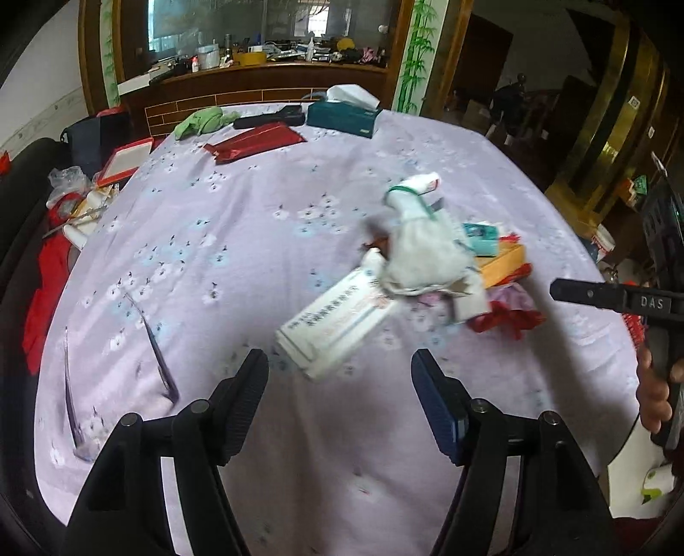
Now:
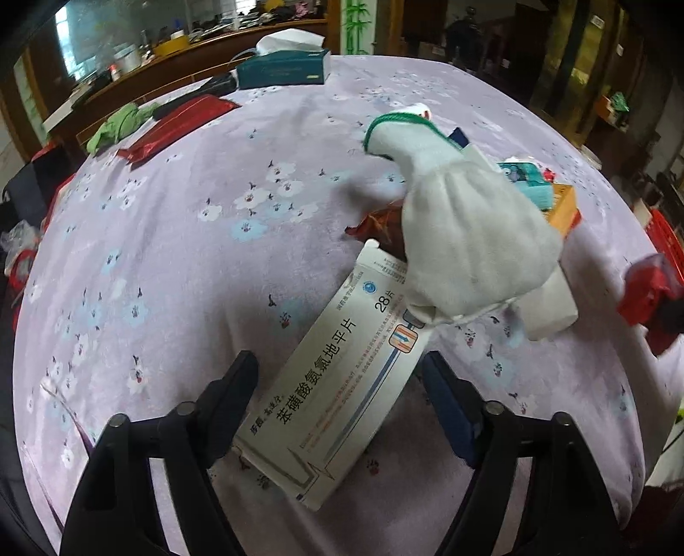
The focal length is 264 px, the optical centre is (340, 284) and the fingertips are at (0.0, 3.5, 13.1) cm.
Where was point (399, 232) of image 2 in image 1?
[387, 246]
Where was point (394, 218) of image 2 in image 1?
[387, 240]
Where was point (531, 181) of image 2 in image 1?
[485, 237]
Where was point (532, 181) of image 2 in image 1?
[486, 237]
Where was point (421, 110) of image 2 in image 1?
[433, 178]
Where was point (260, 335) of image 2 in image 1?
[302, 286]
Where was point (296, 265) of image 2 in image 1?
[329, 256]
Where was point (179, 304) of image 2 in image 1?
[252, 260]
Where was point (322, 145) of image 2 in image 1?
[359, 189]
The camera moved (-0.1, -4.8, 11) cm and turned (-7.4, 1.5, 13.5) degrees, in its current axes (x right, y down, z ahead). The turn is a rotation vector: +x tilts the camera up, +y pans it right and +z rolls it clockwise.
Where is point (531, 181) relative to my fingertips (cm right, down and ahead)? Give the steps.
Same point in image 1: (485, 237)
Lens distortion: too large to triangulate
Depth by eye: about 14.0 cm
Right of the camera: about 13.6 cm
Down from the camera: about -7.3 cm
From the fingertips = (right, down, depth) - fingertips = (13.6, -7.3, 14.0) - (0.0, 3.5, 13.1) = (13.6, -10.8, 0.9) cm
Between the fingers? no
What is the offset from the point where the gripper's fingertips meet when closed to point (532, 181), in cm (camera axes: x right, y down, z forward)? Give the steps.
Same point in image 1: (486, 237)
Lens distortion: too large to triangulate
Depth by eye: about 14.0 cm
Right of the camera: about 13.7 cm
Down from the camera: about -7.3 cm
From the fingertips = (right, down, depth) - fingertips = (13.7, -7.3, 14.0) - (0.0, 3.5, 13.1) = (13.7, -10.8, 0.9) cm
Between the fingers? no
